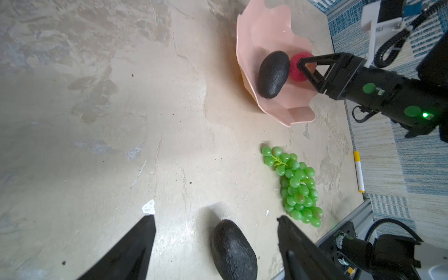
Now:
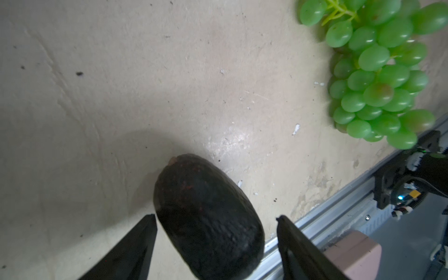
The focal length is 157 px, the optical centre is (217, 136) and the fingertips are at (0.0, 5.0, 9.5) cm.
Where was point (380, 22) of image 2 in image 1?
[294, 169]
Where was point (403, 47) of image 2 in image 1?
[305, 179]
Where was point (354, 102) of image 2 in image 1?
[291, 200]
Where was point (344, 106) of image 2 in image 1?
[288, 202]
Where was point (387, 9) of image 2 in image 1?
[295, 165]
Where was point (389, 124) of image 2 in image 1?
[307, 213]
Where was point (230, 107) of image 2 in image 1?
[238, 199]
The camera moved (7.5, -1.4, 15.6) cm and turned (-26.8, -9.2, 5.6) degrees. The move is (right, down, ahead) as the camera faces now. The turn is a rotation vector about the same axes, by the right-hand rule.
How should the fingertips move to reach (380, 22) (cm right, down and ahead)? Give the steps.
In image 1: (294, 169)
Lens distortion: small, but non-square pixels can throw off triangulation
Depth by eye: about 12.0 cm
Right of the camera: about 12.5 cm
Down from the camera: about -8.1 cm
From the fingertips = (right, down, depth) - fingertips = (12.5, -8.1, 12.0) - (0.0, 5.0, 9.5) = (12.5, -13.1, 2.5) cm
Would closing now pinch that exact spot? no
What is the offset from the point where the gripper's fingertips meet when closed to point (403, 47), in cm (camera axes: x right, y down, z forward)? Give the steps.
In image 1: (305, 179)
Lens distortion: small
Corrected for the turn = (305, 179) rotated by (26.8, 9.2, -5.6) degrees = (342, 93)
Shift in x = 342 - 403 = -61 px
Pixels from centre = 342 - 217 = 125 px
Depth = (focal length * move right - pixels from centre * move ahead) / shift = (157 * 7.5 - 125 * 15.6) / (-61) = (1177.5 - 1950) / (-61) = -772.5 / (-61) = 12.7 cm
Right of the camera: about 15.1 cm
Down from the camera: about -6.8 cm
From the fingertips = (right, down, depth) - fingertips = (15.1, -6.8, 12.7) - (0.0, 5.0, 9.5) = (15.1, -11.8, 3.2) cm
Would closing now pinch that exact spot? no
